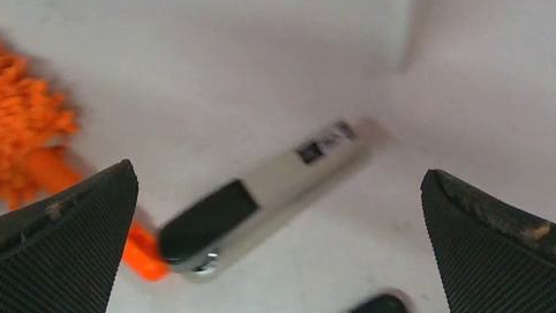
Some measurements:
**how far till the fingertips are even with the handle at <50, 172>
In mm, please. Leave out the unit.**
101

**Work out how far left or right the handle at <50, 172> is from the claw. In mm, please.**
left: 170

